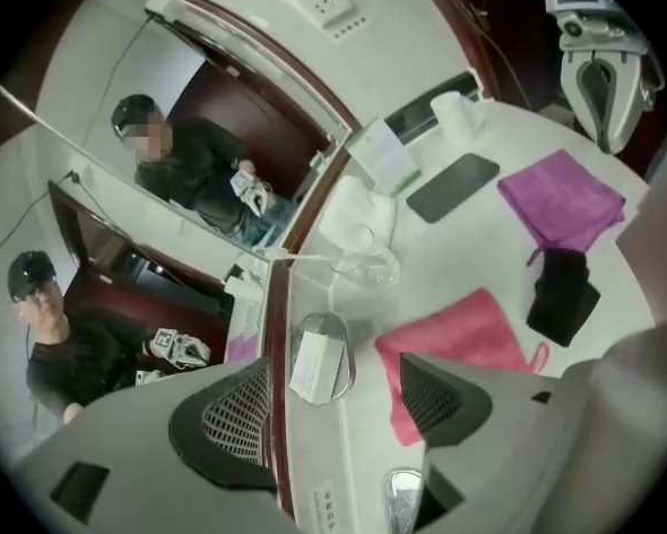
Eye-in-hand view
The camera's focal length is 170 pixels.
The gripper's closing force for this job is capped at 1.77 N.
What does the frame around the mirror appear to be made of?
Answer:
Reddish-brown wood
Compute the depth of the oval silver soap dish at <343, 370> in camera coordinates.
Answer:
roughly 0.158 meters
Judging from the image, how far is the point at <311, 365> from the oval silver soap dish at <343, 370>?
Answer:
roughly 0.033 meters
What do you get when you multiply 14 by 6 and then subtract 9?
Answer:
The result is 75.
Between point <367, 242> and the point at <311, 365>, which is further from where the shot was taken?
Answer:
point <367, 242>
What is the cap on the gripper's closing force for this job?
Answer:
The closing force is capped at 1.77 N.
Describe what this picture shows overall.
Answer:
A gripper's wide-angle view looks over a white counter with colourful cloths and small items, beside mirrors reflecting a person in a black cap and dark clothes.
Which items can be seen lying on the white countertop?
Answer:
Folded cloths, a dark flat phone-like slab, a clear glass, a white cup and small boxes
